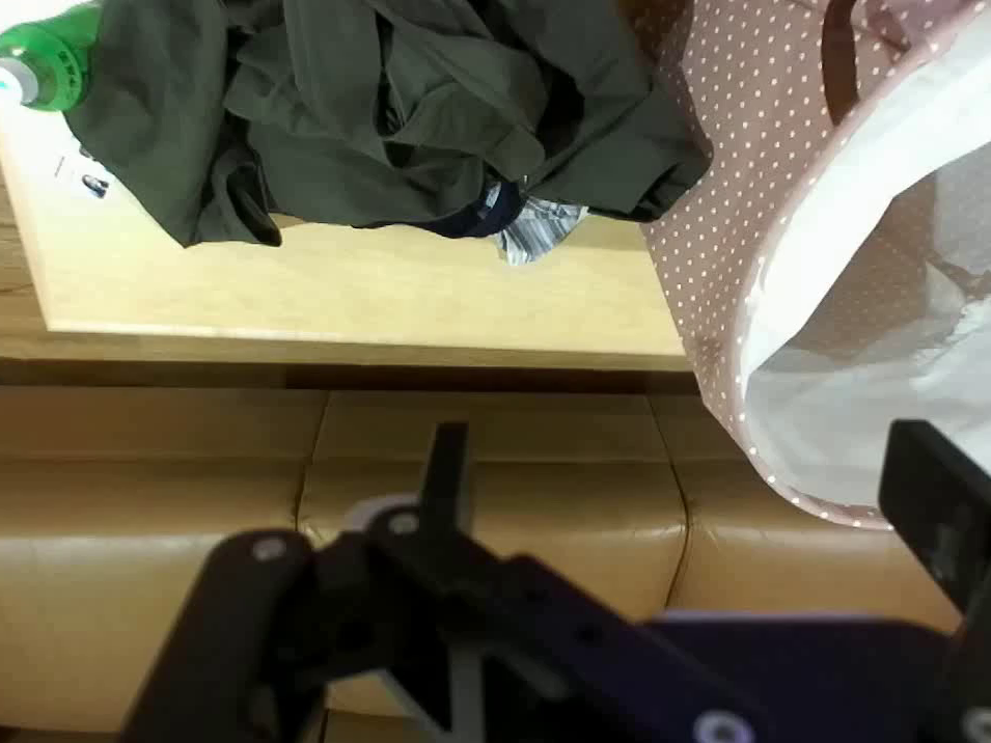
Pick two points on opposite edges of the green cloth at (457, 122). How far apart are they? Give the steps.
True size ≈ 53.3 cm
Endpoints: (69, 122), (684, 122)
Size in the image = 684 - 69 = 615 px
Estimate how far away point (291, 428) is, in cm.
123.5
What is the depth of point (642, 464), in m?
1.233
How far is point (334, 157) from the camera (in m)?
0.728
